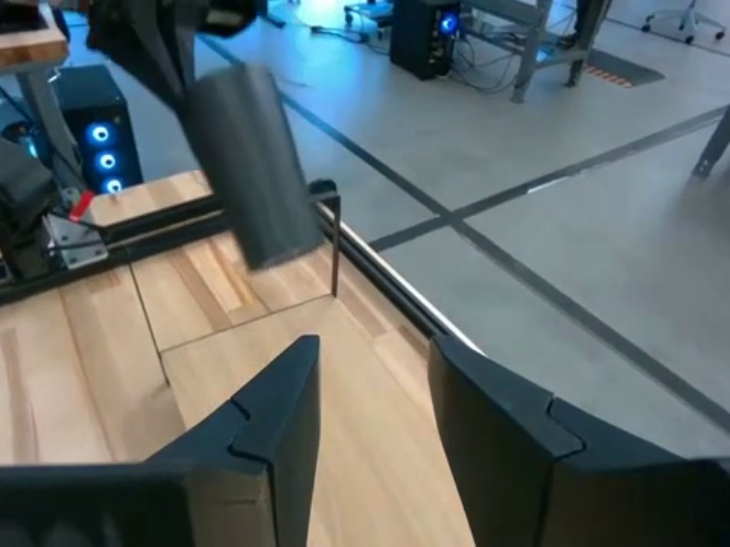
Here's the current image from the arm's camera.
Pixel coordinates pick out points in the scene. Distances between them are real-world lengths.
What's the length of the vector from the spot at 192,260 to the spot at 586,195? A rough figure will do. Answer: I'd say 229 cm.
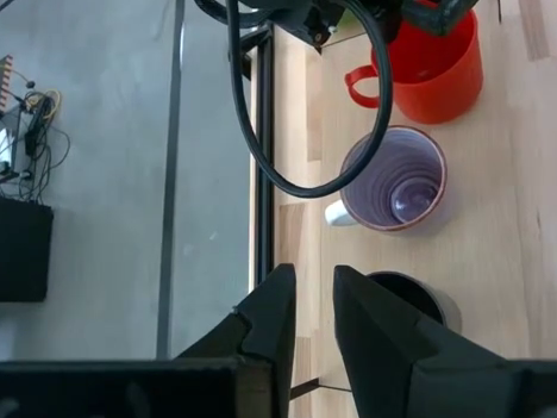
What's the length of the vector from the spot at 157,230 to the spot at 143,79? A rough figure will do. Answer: I'd say 96 cm.
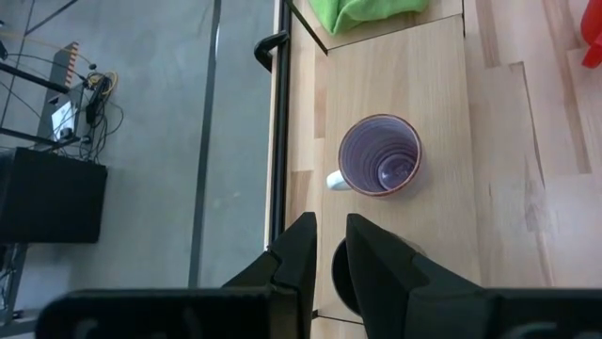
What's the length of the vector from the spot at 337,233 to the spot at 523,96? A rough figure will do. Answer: I'd say 30 cm.
